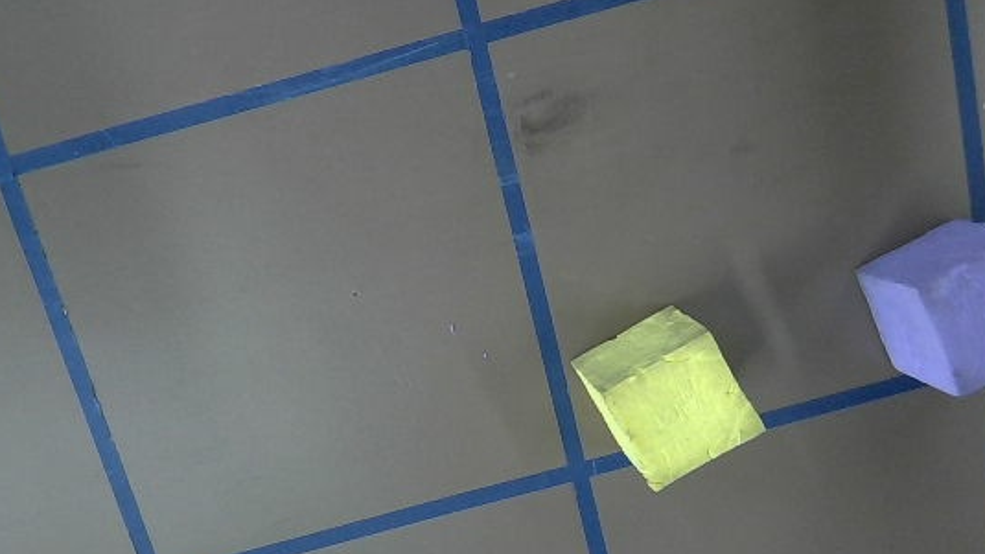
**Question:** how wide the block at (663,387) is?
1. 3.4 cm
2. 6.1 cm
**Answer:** 2

